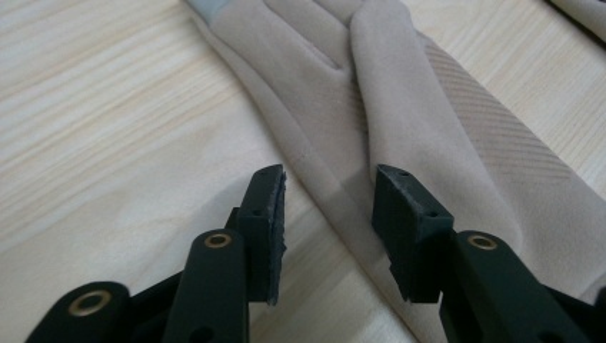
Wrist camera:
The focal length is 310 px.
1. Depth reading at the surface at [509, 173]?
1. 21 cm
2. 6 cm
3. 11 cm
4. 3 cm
3
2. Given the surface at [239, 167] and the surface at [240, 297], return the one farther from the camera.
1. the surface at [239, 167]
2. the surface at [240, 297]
1
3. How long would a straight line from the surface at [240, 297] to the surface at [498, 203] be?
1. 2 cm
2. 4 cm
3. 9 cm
3
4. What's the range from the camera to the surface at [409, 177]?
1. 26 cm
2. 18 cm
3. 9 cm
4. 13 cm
3
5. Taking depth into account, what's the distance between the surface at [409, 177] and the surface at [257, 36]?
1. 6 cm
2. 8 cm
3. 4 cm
2
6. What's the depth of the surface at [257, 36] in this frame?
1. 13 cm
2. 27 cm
1
